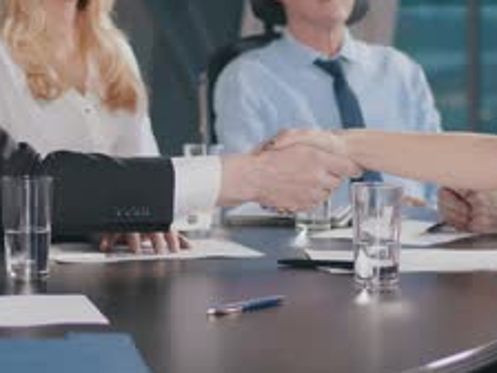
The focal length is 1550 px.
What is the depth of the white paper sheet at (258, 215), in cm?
287.6
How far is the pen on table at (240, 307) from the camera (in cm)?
183.4
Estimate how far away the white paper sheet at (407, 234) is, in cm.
264.0
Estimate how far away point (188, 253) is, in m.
2.33
